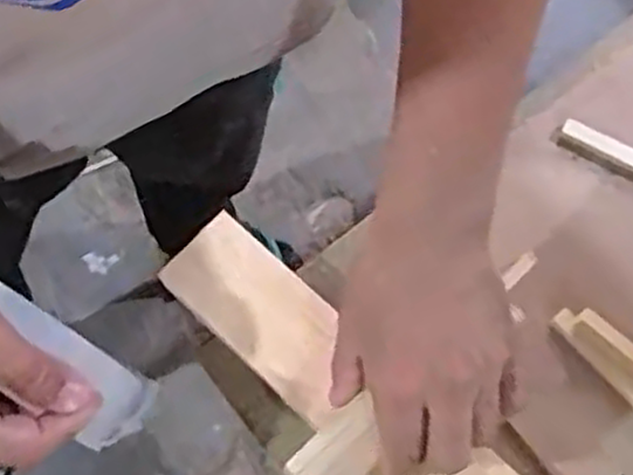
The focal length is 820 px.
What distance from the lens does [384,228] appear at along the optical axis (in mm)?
433

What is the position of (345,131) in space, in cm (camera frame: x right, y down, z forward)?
(5.0, -18.7, 142.7)

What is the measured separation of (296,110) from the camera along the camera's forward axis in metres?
1.43

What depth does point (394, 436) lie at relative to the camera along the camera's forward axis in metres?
0.45

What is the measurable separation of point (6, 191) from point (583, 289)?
0.40m

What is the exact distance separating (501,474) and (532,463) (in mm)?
43

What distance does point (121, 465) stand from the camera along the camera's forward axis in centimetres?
129.7

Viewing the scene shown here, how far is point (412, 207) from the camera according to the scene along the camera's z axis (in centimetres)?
42.6

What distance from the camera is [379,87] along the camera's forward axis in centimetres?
146.5

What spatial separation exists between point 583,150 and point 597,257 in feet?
0.26

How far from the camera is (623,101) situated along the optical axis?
0.62 m

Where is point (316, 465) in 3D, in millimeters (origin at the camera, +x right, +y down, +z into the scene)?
(-1, 125, 474)

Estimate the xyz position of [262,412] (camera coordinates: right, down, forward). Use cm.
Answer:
(-3.5, 10.9, 53.4)

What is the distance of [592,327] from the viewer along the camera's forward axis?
1.794ft

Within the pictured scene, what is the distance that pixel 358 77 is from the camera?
1459 mm

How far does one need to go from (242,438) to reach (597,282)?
85.1cm
